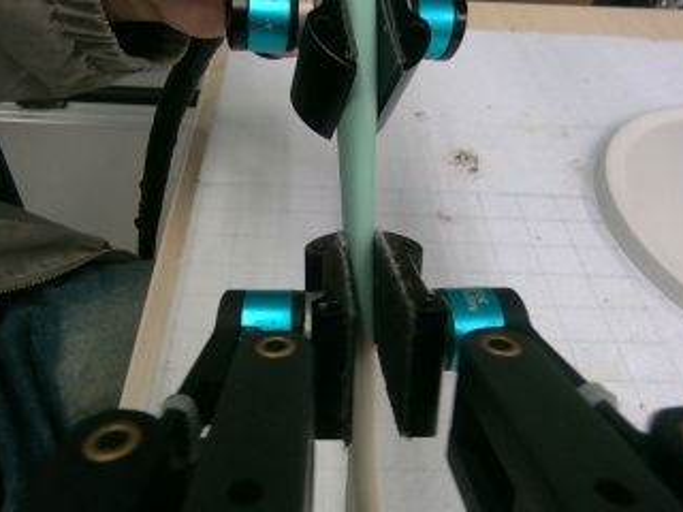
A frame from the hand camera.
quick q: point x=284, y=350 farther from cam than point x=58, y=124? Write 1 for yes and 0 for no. 0
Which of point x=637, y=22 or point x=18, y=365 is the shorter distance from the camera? point x=18, y=365
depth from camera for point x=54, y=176 112.9 cm
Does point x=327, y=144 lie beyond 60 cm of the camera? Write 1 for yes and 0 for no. 0
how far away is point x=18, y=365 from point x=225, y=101 22.2 cm
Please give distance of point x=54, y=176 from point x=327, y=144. 110.3 cm
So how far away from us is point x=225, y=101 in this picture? 32.6 cm
